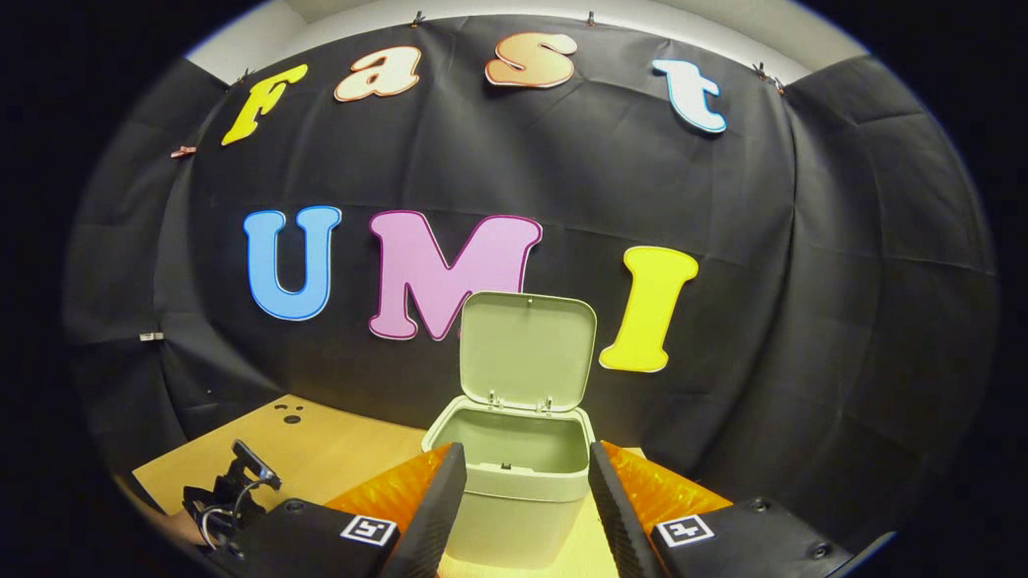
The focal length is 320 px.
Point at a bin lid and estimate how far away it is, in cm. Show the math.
Pixel: (525, 348)
Edges: (460, 345), (591, 357)
Size in pixels = √((591 - 460)² + (357 - 345)²) = 132 px
Actual size ≈ 19.3 cm
Depth = focal length × actual size / size in pixels = 320 × 19.3 / 132 = 46.8 cm
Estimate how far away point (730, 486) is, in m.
0.568
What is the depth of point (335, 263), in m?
0.586
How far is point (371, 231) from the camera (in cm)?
56.7
